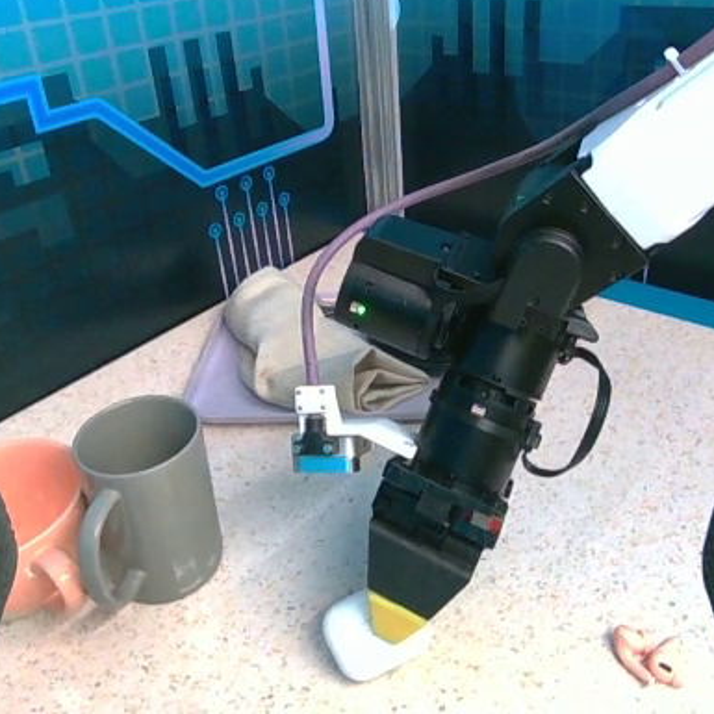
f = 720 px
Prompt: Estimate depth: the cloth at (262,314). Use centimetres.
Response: ~72.6cm

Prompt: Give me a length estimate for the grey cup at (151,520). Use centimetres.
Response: ~13.4cm

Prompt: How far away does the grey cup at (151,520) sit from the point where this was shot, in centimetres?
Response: ~44.0cm

